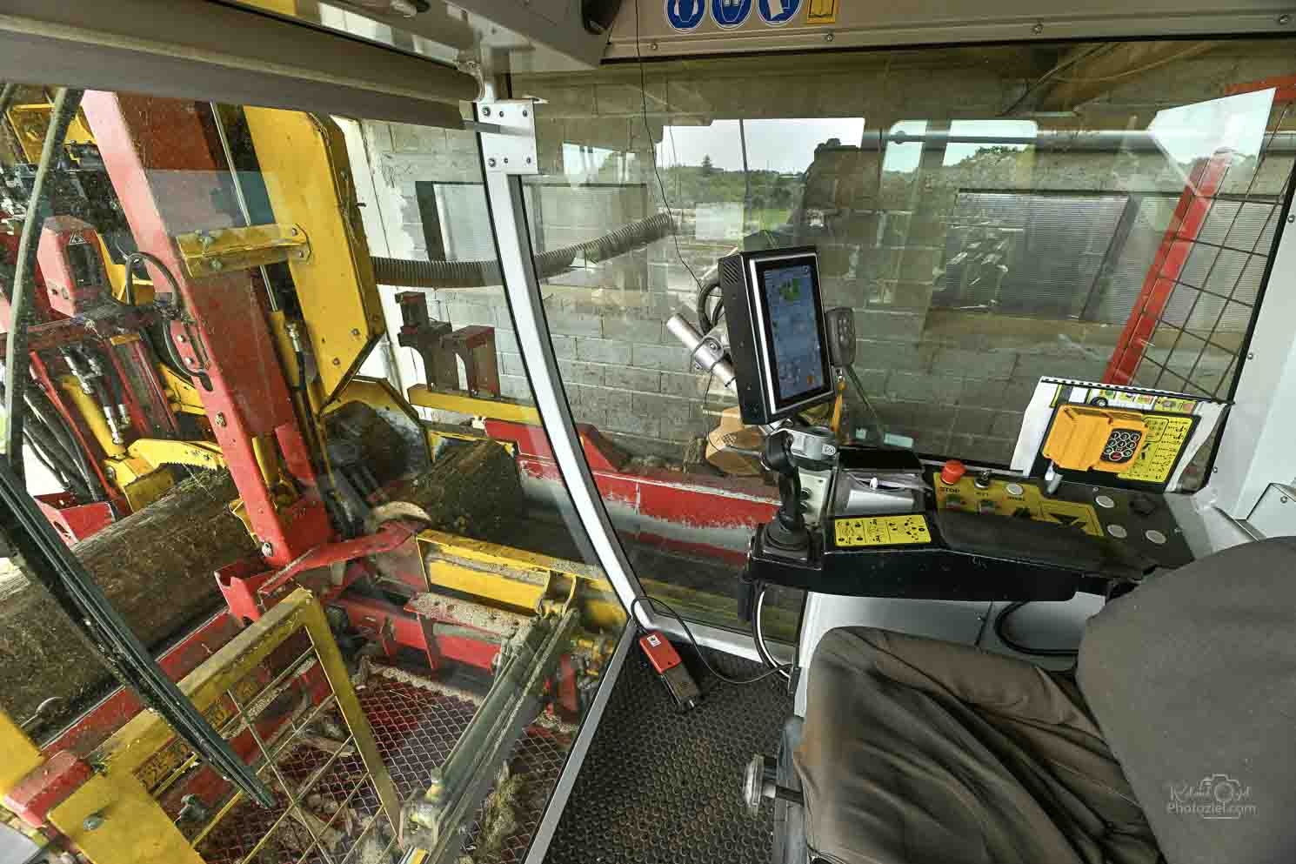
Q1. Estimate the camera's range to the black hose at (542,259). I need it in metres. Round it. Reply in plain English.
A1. The distance from the camera to the black hose at (542,259) is 2.65 metres.

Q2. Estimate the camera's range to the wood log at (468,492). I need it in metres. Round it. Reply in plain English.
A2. The distance from the camera to the wood log at (468,492) is 2.85 metres.

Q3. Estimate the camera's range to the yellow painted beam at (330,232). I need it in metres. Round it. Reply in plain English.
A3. The distance from the camera to the yellow painted beam at (330,232) is 1.98 metres.

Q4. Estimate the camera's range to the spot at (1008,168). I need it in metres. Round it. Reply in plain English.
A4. The distance from the camera to the spot at (1008,168) is 2.95 metres.

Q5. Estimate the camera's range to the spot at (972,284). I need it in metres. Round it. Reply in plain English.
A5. The distance from the camera to the spot at (972,284) is 3.25 metres.

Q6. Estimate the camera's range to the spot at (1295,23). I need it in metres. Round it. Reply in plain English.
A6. The distance from the camera to the spot at (1295,23) is 1.36 metres.

